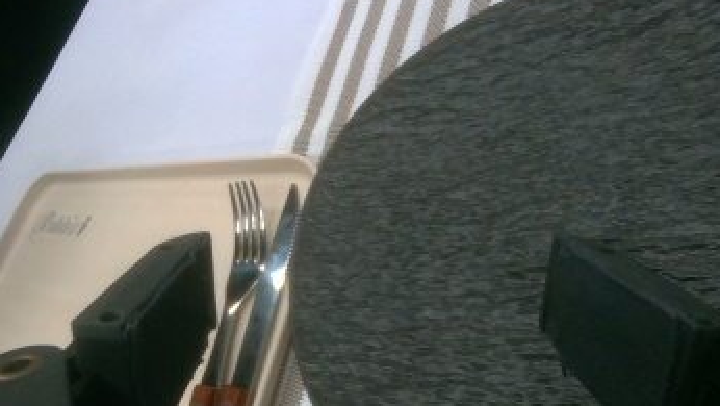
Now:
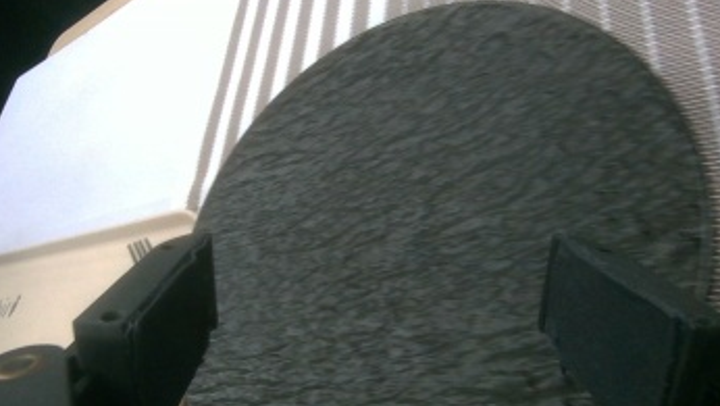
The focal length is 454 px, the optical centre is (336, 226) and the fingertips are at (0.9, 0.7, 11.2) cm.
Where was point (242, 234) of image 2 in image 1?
[371, 193]
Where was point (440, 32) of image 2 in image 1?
out of view
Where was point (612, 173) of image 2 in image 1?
out of view
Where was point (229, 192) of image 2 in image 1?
[360, 144]
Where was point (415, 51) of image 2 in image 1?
[629, 9]
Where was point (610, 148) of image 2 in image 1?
out of view
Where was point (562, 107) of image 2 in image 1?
out of view
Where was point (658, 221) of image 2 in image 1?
out of view
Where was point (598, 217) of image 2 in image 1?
out of view
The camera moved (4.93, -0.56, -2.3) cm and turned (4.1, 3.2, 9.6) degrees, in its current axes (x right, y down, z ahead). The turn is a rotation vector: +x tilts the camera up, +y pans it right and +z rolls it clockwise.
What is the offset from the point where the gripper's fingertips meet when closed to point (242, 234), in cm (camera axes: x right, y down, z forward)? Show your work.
In image 1: (371, 193)
Lens distortion: small
Corrected for the turn = (371, 193) rotated by (-4.1, -3.2, -9.6) degrees = (342, 222)
Disparity in x = 342 - 242 = 100 px
Pixels from centre = 342 - 336 = 6 px
Depth = (focal length · move right - pixels from centre · move ahead) / disparity = (454 · 4.93 - 6 · (-2.3)) / 100 = (2238.22 - (-13.8)) / 100 = 2252.02 / 100 = 22.5 cm
Right of the camera = (x - centre x) · depth / focal length = (242 - 336) · 22.5 / 454 = -4.7 cm
Down from the camera = (y - centre y) · depth / focal length = (234 - 226) · 22.5 / 454 = 0.4 cm
Offset = (right, down, depth) - fingertips = (-4.7, 0.4, 22.5) - (0.9, 0.7, 11.2) = (-5.6, -0.3, 11.3) cm
Between the fingers? no
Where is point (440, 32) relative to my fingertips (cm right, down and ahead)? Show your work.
In image 1: out of view, so can't triangulate
Depth by eye ≈ 19.4 cm
Right of the camera = (x - centre x) · depth / focal length = (440 - 336) · 19.4 / 454 = 4.4 cm
Down from the camera = (y - centre y) · depth / focal length = (32 - 226) · 19.4 / 454 = -8.3 cm
Offset = (right, down, depth) - fingertips = (4.4, -8.3, 19.4) - (0.9, 0.7, 11.2) = (3.5, -9.0, 8.2) cm
Between the fingers? no
